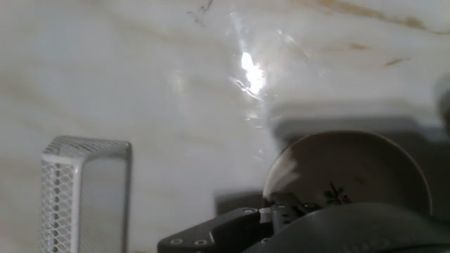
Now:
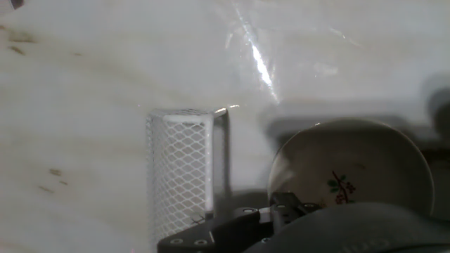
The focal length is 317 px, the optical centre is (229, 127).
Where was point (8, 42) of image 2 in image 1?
out of view
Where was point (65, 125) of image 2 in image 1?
out of view
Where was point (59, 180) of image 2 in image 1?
out of view
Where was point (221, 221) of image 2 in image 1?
on the gripper
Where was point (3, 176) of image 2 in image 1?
out of view
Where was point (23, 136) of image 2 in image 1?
out of view
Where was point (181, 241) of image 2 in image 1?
on the gripper
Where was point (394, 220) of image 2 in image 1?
on the gripper
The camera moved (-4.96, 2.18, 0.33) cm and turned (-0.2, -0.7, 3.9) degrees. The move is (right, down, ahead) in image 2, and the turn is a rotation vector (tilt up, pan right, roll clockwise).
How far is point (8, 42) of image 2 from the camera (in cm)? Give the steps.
Same point in image 1: out of view, so can't triangulate
Depth by eye ≈ 25.0 cm
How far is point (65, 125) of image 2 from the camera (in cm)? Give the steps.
Same point in image 1: out of view, so can't triangulate
Depth by eye ≈ 25.0 cm
